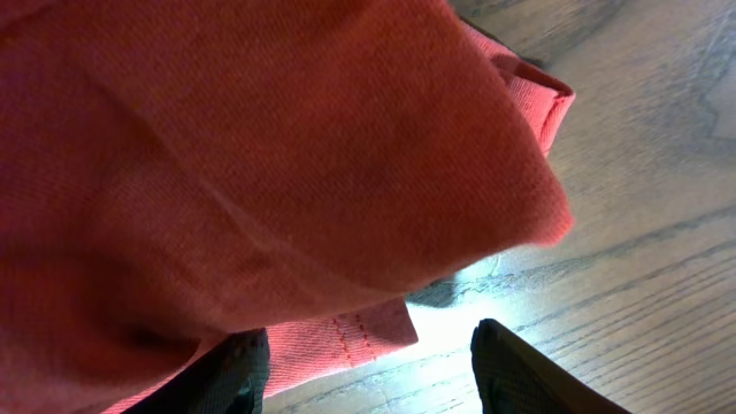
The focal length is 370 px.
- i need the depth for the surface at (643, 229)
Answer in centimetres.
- 10.8 cm
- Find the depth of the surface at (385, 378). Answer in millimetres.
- 112 mm
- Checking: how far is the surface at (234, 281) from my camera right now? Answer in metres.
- 0.073 m
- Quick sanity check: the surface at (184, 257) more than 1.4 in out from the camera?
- yes
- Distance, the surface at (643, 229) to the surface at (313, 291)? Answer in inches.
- 3.9 in
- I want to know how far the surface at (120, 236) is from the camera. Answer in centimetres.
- 7.0 cm
